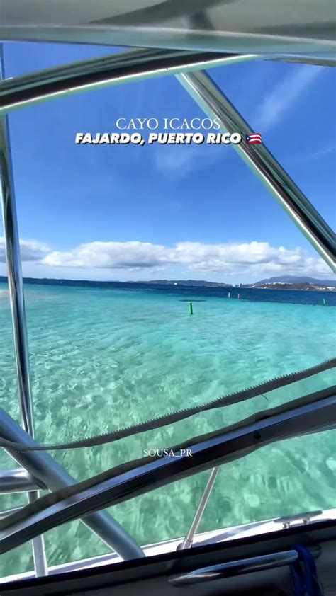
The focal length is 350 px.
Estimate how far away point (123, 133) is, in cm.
198.0
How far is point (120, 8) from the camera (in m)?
0.555
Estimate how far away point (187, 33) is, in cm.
57.9
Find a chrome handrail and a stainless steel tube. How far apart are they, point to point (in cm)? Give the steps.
Chrome handrail: pixel (234, 568), depth: about 97.6 cm
Stainless steel tube: pixel (200, 509), depth: about 154.5 cm
Gap in the image plane: about 18.5 cm
Depth gap = 154.5 - 97.6 = 56.9 cm
Total distance = sqrt(gap in the image plane^2 + depth gap^2) = sqrt(18.5^2 + 56.9^2) = 59.8 cm
